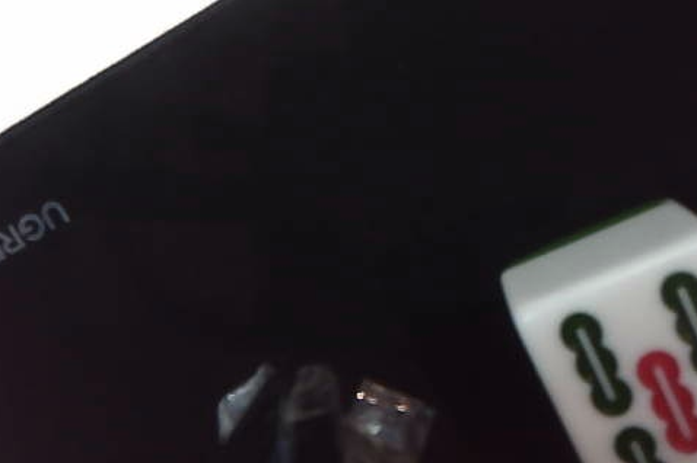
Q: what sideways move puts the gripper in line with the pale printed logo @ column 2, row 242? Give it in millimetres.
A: left: 73 mm
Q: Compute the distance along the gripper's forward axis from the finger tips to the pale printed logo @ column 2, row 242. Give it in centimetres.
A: 6 cm
